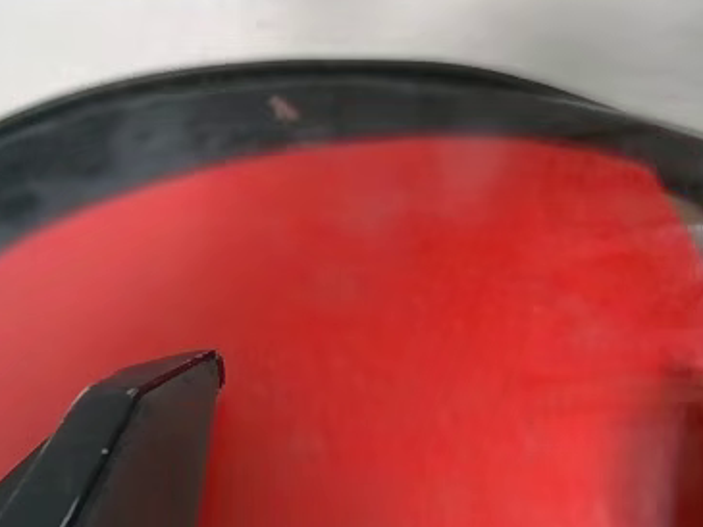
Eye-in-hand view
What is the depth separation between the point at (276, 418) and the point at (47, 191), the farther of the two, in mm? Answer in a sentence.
Behind the point at (276, 418), at a greater camera distance, sits the point at (47, 191), by 36 mm.
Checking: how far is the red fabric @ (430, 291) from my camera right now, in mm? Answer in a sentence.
Relative to the camera, the red fabric @ (430, 291) sits at a depth of 124 mm.
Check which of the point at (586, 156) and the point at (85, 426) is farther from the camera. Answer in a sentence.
Looking at the point at (586, 156) and the point at (85, 426), the one further back is the point at (586, 156).
